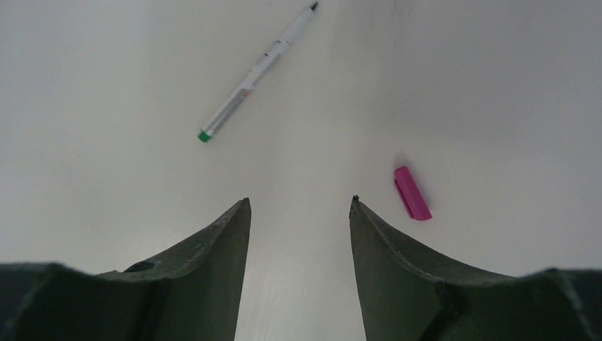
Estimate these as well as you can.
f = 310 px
Pushing the magenta cap at <410, 195> rightward: does that bring it nearer the image centre? Return JSON.
Answer: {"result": "no"}
If the robot's leftward approach in the camera view was meant to end in line with the magenta cap at <410, 195>, which error did it make, stopped short or overshot? Return JSON.
Answer: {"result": "overshot"}
